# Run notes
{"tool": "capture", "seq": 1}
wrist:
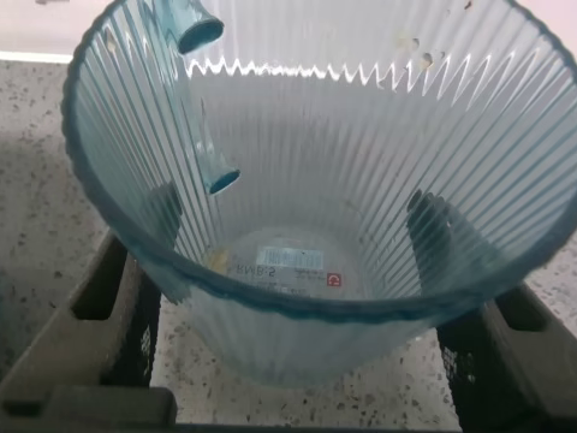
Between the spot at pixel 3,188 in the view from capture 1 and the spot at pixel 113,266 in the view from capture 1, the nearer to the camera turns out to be the spot at pixel 113,266 in the view from capture 1.
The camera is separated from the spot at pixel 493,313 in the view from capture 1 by 3.3 inches.
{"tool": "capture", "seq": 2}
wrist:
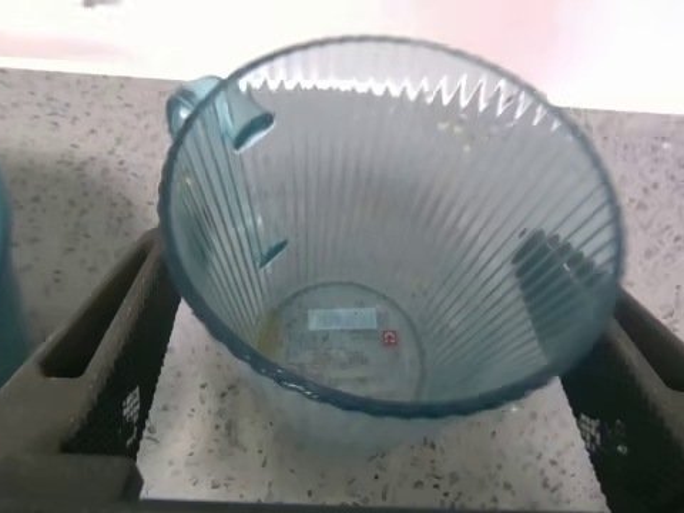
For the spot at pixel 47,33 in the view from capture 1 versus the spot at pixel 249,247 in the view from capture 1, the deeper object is the spot at pixel 47,33 in the view from capture 1.
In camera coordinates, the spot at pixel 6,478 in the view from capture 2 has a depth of 2.3 inches.
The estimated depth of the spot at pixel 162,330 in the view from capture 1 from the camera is 6.4 inches.
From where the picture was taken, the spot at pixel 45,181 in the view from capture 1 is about 7.6 inches away.
